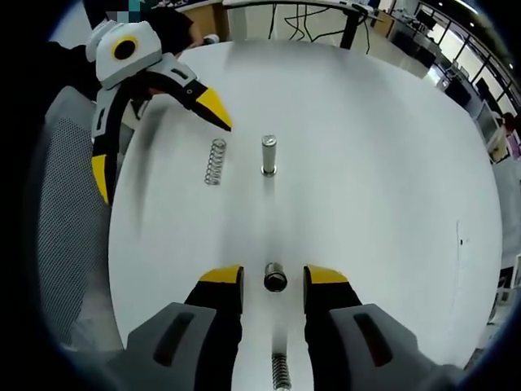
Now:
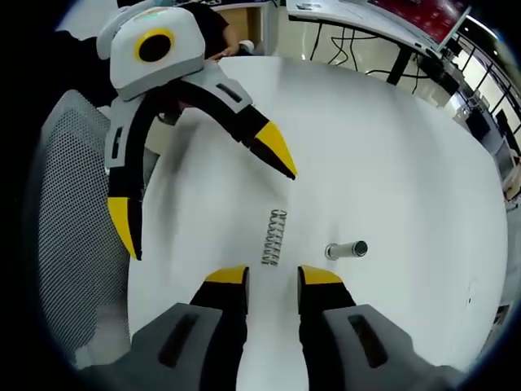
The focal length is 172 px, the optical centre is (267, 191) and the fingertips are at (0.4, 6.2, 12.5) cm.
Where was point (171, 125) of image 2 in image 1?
[143, 112]
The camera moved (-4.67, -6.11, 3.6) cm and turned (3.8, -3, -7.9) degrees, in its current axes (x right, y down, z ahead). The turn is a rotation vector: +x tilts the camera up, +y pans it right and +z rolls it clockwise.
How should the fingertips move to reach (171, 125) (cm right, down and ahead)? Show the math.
Same point in image 1: (143, 112)
Lens distortion: too large to triangulate
Estimated depth ≈ 21.7 cm
Right of the camera ≈ -14.5 cm
Down from the camera ≈ -9.8 cm
From the fingertips = (right, down, depth) - fingertips = (-14.5, -9.8, 21.7) - (0.4, 6.2, 12.5) = (-14.9, -16.0, 9.2) cm
If I closed now, would that point be between the fingertips? no
